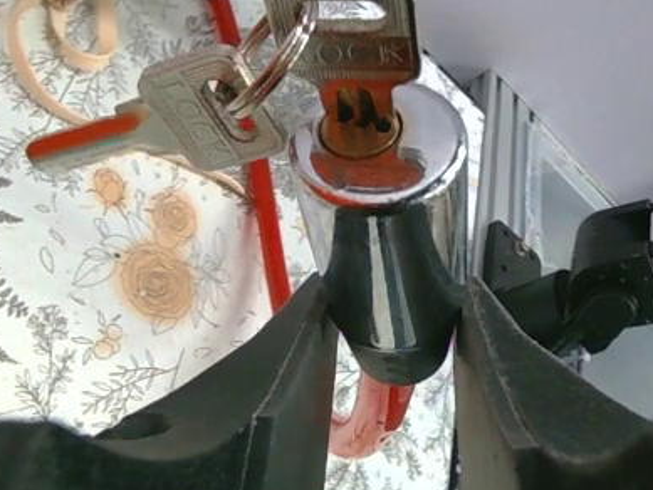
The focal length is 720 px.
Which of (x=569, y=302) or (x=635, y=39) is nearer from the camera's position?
(x=569, y=302)

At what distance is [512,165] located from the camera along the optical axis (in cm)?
71.7

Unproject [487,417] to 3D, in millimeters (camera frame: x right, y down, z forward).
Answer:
(18, 19, 80)

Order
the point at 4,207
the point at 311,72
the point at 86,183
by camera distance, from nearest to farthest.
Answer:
the point at 311,72 < the point at 4,207 < the point at 86,183

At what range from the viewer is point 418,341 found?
127 mm

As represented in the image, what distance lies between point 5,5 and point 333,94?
1.125ft

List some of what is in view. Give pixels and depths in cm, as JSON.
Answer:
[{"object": "shiny chrome lock cylinder", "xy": [381, 170], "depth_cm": 11.0}]

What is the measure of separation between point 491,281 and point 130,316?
32.1cm

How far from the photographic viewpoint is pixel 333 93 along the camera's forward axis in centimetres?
10.9

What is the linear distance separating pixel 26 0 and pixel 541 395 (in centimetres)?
38.8

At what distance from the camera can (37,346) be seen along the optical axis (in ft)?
1.106

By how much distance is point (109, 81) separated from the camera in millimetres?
416

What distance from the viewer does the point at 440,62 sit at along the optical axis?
773 millimetres

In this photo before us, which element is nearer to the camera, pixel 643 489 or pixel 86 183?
pixel 643 489

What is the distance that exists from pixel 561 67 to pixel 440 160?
0.704 metres

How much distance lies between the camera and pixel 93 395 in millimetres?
346

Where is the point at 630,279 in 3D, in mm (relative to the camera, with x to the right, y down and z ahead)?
(209, 24, 478)

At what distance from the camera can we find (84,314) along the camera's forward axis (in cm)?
35.7
